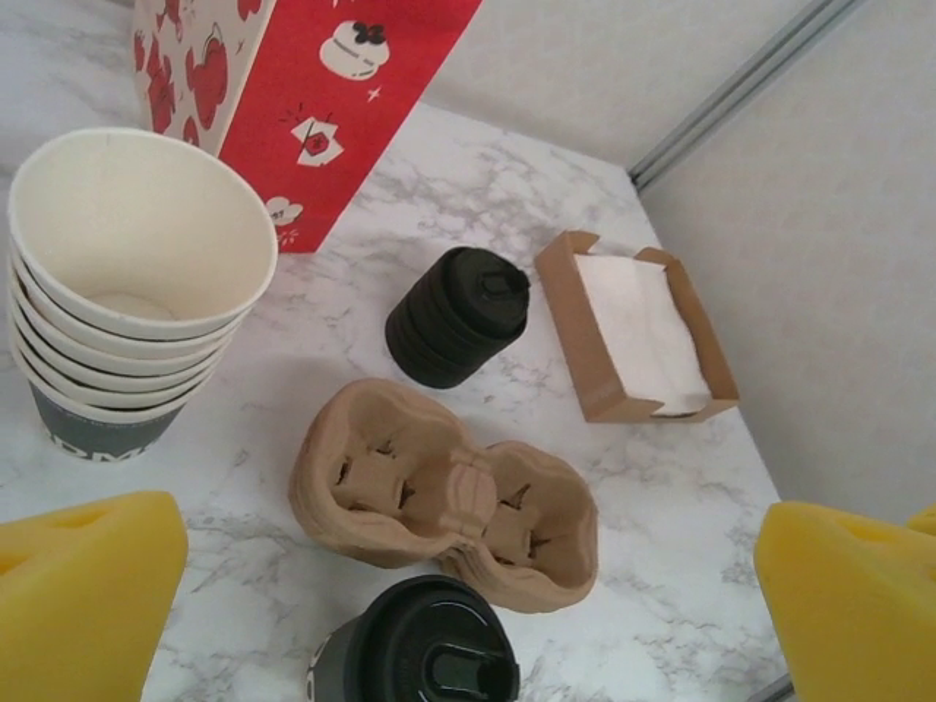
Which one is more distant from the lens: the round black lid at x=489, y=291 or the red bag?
round black lid

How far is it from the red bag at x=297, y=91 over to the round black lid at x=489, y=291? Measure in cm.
19.2

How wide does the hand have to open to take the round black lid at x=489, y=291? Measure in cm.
7.6

